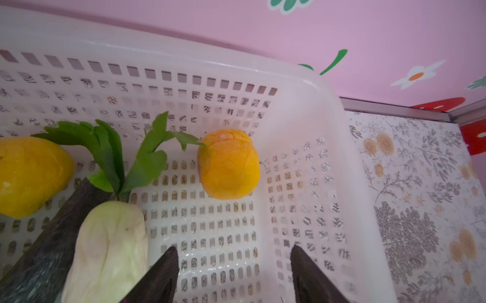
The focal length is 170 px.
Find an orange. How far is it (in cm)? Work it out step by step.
Pixel: (228, 163)
Edges: (197, 167), (259, 162)
Size in the image = sqrt((259 - 197)^2 + (167 - 162)^2) = 62 px
True size: about 5.4 cm
Depth = focal length * true size / size in the image = 170 * 5.4 / 62 = 14.8 cm
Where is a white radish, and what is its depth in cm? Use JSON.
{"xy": [110, 249], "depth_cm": 12.3}
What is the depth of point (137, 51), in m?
0.102
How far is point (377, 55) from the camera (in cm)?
24.3
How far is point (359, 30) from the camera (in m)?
0.205
